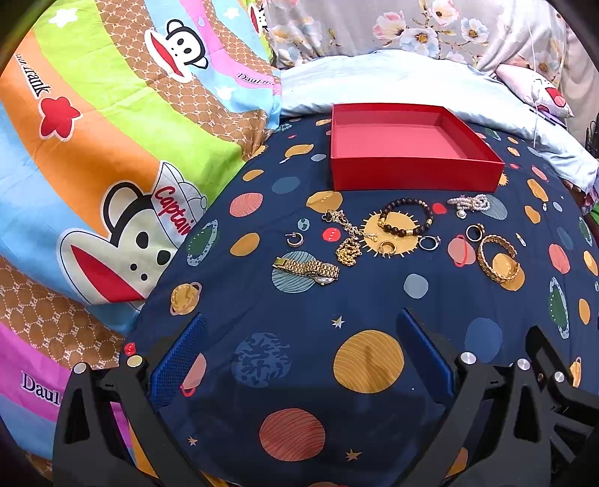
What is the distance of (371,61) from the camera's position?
0.82 metres

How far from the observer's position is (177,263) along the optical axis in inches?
10.23

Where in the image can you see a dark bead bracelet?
(406, 221)

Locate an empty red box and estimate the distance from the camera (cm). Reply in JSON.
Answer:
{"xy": [412, 176], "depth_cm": 25.2}

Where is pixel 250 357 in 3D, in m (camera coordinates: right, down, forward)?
(-0.041, 0.096, 0.175)

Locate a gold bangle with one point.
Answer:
(498, 259)

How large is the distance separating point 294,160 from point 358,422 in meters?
0.36

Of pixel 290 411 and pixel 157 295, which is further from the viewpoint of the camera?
pixel 157 295

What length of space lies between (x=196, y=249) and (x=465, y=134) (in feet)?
1.51

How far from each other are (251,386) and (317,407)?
55 mm

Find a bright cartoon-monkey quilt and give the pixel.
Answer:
(94, 150)

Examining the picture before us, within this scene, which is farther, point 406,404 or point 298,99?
point 298,99

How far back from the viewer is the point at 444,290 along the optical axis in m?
0.18

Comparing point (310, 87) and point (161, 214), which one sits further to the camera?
point (310, 87)

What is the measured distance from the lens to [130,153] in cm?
21.3

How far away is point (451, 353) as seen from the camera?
6.7 cm

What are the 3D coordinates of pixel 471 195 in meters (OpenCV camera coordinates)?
(0.231, -0.065, 0.243)

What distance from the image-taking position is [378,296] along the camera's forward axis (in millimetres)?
192

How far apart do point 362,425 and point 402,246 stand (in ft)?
0.56

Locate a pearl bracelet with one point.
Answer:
(470, 204)

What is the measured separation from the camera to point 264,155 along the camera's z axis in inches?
16.02

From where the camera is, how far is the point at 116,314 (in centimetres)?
21.7

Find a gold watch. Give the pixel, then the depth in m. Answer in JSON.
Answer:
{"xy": [309, 267], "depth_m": 0.222}
